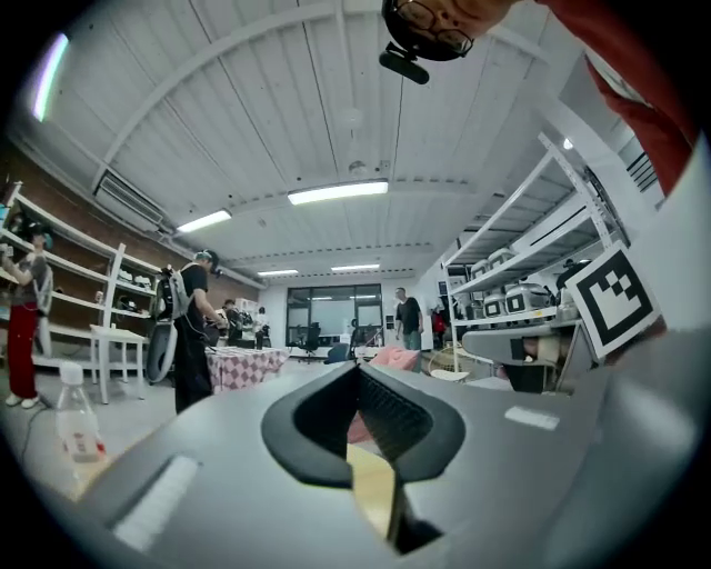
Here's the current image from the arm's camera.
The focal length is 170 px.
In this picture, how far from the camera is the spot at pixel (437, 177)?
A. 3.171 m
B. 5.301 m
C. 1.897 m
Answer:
C
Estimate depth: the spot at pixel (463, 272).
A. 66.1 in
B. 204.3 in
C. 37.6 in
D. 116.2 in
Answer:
B
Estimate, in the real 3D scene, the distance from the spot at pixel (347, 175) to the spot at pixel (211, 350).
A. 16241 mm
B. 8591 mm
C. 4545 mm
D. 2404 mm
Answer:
D
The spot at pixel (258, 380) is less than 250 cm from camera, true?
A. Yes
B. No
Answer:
A
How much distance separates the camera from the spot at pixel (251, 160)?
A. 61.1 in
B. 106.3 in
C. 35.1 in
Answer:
A
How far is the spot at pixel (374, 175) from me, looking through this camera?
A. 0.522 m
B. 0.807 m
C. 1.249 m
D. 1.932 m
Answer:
D
